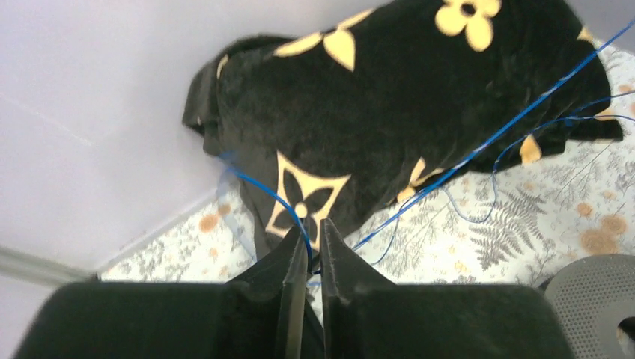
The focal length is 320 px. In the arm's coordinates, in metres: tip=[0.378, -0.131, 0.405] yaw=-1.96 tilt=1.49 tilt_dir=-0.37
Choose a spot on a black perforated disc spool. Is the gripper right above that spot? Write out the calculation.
Black perforated disc spool: pixel (589, 293)
Going straight down, the gripper lands at: (383, 346)
Gap right in the picture ≈ 0.253 m
Gap up in the picture ≈ 0.040 m
Picture right, in the arm's axes = (cos(yaw), sin(yaw)) = (cos(-1.96), sin(-1.96)) = (-0.379, -0.925)
Picture up, in the arm's axes = (-sin(yaw), cos(yaw)) = (0.925, -0.379)
Move = gap right * picture right + gap up * picture up = 0.253 * (-0.379, -0.925) + 0.040 * (0.925, -0.379) = (-0.059, -0.249) m
Target = tip + move = (0.378, -0.131) + (-0.059, -0.249) = (0.319, -0.380) m
Distance to move = sqrt((-0.059)^2 + (-0.249)^2) = 0.256 m
Lined up (within 0.02 m)? 0.256 >= 0.02, so no
